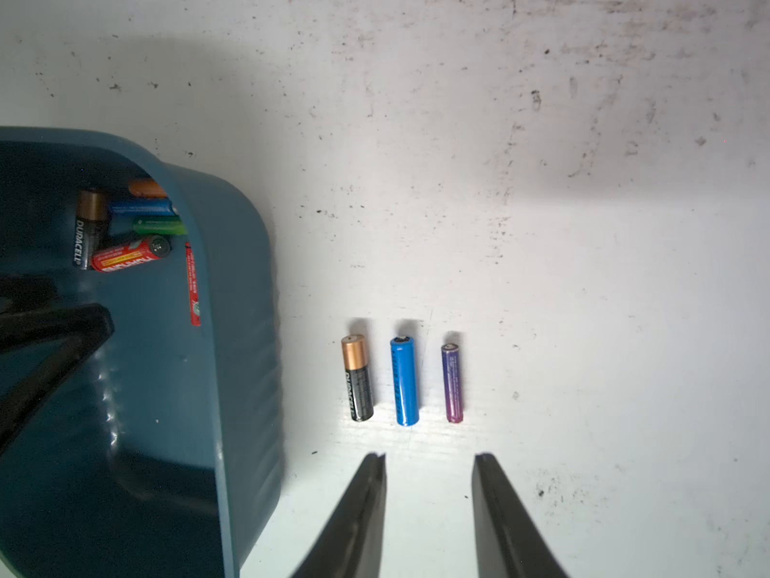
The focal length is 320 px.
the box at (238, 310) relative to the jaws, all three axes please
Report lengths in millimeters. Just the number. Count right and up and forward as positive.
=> (-89, 9, 72)
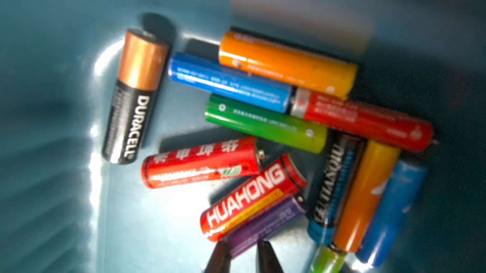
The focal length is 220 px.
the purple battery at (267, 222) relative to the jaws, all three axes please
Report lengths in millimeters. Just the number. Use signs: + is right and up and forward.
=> (11, 21, -3)
